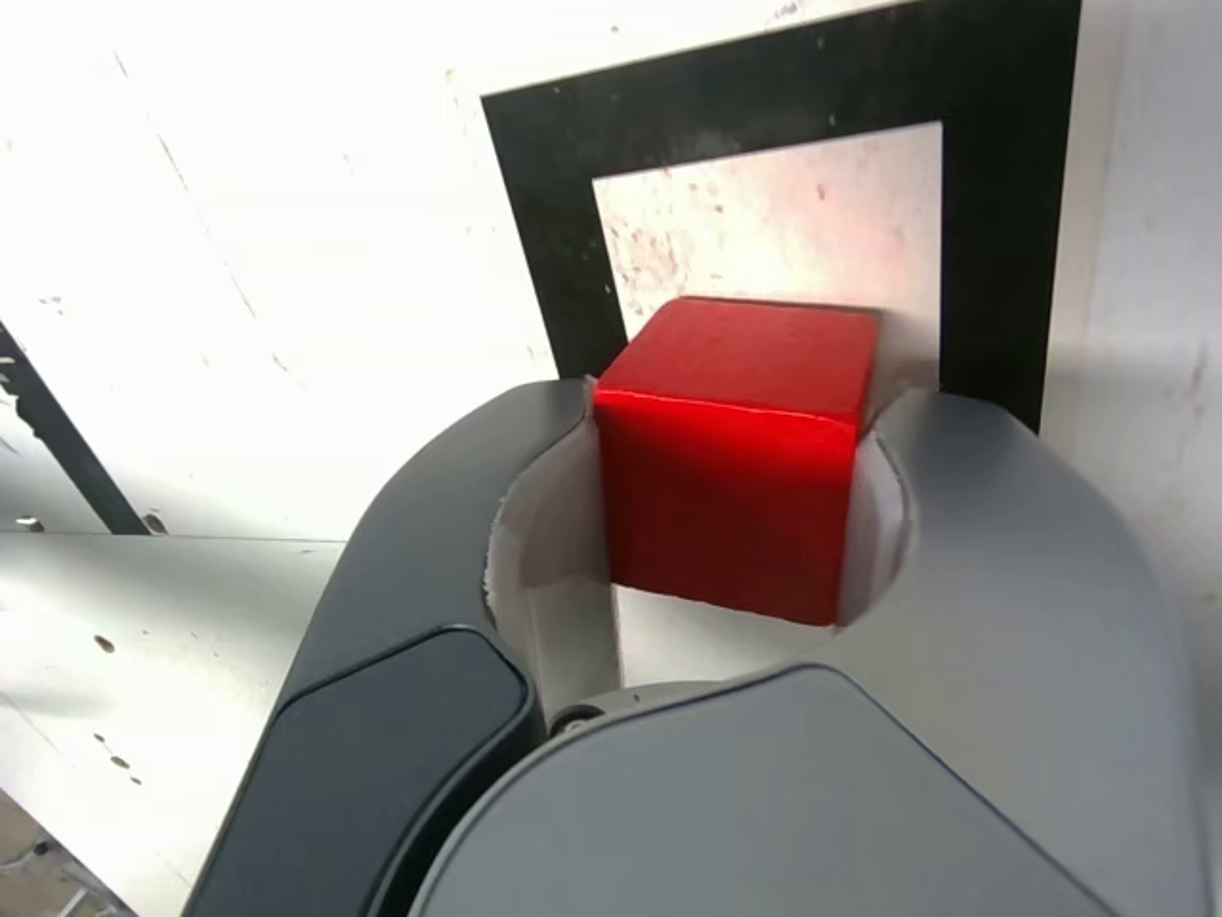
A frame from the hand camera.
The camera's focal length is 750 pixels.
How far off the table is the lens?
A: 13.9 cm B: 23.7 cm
A
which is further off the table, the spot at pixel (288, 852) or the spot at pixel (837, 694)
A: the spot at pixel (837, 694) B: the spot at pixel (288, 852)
B
